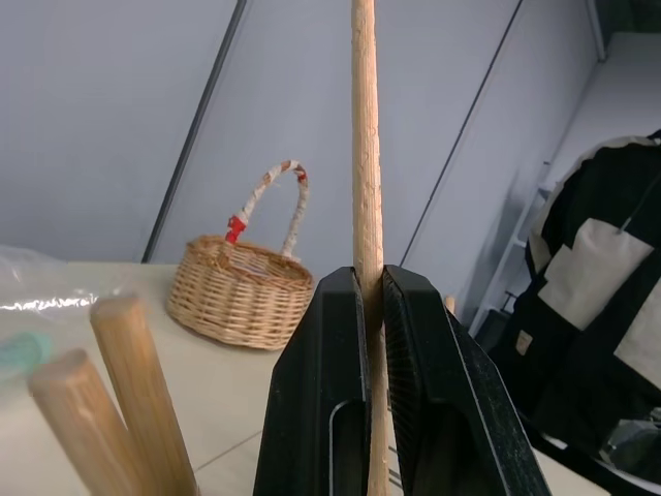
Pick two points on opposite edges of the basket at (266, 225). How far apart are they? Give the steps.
Real size: about 25.0 cm
Edges: (221, 341), (292, 161)
Size in pixels = sqrt((292 - 221)^2 + (341 - 161)^2) = 193 px
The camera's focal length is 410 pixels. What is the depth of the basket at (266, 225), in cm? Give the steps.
Distance from the camera = focal length * real size / size in pixels = 410 * 25.0 / 193 = 53.1 cm
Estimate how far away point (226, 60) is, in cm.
87.7
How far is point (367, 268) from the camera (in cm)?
9.4
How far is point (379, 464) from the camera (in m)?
0.095
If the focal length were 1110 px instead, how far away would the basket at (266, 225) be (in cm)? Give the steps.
Distance from the camera = focal length * real size / size in pixels = 1110 * 25.0 / 193 = 143.8 cm
